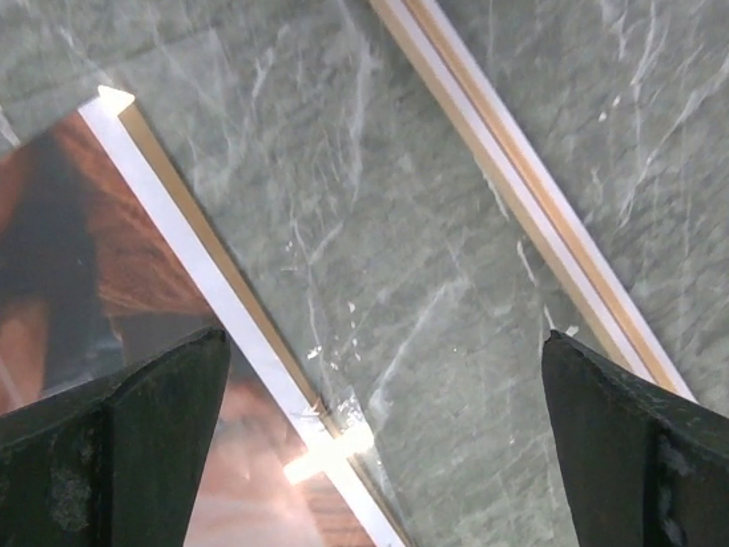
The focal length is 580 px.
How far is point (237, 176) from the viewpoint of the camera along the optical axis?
32.0 cm

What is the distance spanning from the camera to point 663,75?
29.4 cm

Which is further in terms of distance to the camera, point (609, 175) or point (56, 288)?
point (56, 288)

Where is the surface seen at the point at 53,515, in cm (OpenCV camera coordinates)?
(-4.2, 3.3, 8.1)

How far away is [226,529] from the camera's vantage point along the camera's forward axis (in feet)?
1.20

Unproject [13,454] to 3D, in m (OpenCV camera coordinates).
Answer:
(-0.044, 0.023, 0.075)

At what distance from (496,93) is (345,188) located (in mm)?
96

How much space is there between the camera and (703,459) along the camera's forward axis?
0.07m

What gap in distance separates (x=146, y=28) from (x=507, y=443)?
30.9 centimetres

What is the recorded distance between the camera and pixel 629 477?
0.296 ft

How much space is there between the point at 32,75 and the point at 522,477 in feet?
1.18

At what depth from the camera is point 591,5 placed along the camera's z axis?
28.9cm

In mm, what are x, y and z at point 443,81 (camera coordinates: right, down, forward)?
(43, -102, 302)

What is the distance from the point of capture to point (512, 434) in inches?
13.51

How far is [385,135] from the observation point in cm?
31.0

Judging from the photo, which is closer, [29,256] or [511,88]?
[511,88]

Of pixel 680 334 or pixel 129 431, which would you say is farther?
pixel 680 334

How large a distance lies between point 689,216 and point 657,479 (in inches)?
10.82

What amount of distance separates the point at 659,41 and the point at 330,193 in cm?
19.3

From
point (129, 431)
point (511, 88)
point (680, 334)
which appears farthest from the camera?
point (680, 334)

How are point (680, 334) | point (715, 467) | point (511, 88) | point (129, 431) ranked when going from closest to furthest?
point (715, 467)
point (129, 431)
point (511, 88)
point (680, 334)

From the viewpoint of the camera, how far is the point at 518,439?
344mm
